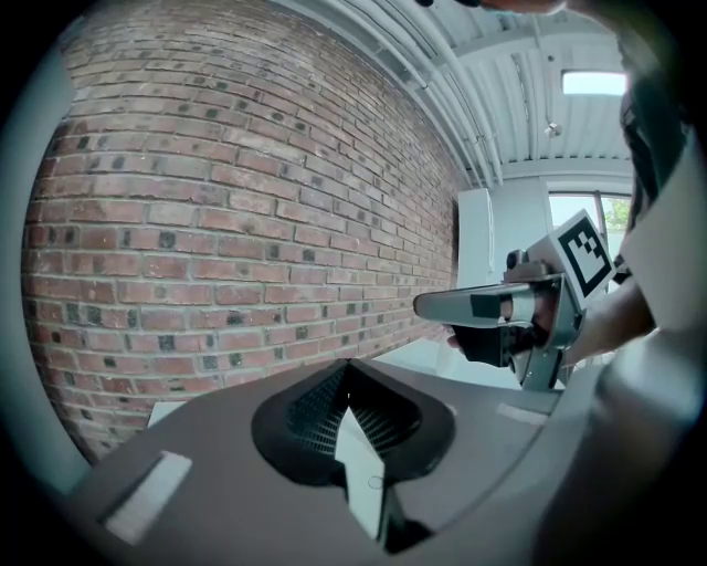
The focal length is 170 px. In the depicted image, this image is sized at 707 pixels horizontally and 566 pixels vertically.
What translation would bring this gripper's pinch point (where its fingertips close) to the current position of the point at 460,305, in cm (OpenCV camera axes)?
(9.0, -3.1, 2.3)

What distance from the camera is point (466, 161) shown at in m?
1.639

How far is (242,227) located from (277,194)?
133 millimetres

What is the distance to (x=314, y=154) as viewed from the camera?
458mm

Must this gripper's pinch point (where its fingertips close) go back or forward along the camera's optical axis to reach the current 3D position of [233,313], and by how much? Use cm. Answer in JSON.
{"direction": "forward", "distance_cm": 24.8}

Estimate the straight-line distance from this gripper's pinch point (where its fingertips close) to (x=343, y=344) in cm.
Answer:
52.4

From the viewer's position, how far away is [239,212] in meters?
0.348

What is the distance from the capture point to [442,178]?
3.889 ft

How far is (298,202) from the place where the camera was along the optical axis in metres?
0.451

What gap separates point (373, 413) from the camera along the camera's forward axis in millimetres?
79

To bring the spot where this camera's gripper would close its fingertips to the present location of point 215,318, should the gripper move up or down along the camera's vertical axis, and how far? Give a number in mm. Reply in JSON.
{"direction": "down", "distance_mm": 40}

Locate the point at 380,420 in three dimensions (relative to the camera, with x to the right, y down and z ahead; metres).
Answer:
(0.016, 0.075, 0.073)

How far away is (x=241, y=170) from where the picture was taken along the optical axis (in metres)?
0.333

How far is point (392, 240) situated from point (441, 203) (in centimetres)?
77.8

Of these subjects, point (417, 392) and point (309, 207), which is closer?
point (417, 392)

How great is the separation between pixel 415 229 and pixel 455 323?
2.828 feet

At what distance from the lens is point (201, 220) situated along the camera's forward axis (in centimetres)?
29.3

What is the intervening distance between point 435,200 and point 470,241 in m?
0.493

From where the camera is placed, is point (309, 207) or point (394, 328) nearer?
point (309, 207)

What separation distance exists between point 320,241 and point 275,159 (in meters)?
0.277

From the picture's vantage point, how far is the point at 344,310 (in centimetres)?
59.0

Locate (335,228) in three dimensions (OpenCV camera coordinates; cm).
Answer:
(-5.4, -17.3, 53.7)

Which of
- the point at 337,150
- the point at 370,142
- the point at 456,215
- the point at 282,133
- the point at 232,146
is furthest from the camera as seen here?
the point at 456,215

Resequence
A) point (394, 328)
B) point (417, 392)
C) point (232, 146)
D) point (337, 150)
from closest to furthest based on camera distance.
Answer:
point (417, 392), point (232, 146), point (337, 150), point (394, 328)

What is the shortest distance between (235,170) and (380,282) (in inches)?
25.07

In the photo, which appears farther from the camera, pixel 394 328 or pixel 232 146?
pixel 394 328

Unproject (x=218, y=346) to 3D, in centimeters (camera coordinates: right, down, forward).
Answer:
(-33.1, 16.5, 33.2)
